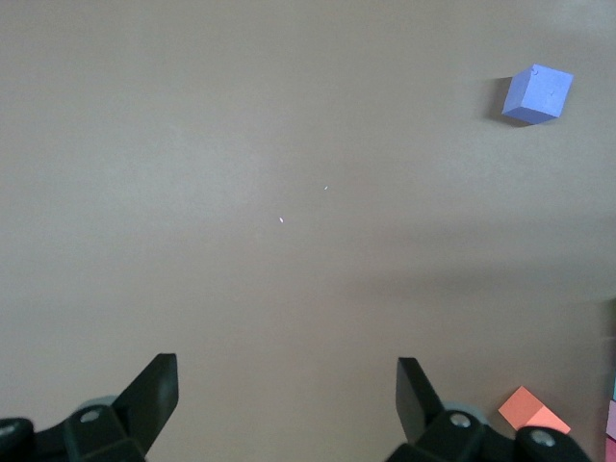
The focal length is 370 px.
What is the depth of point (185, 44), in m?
0.58
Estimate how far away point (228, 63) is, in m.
0.59
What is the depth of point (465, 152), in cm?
60.1
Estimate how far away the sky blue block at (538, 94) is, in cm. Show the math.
Real size ≈ 8.2 cm
Edge pixels: (510, 85), (564, 103)
Size in the image = sqrt((564 - 510)^2 + (103 - 85)^2) = 57 px
Distance from the camera = focal length * real size / size in the image = 370 * 8.2 / 57 = 53.2 cm
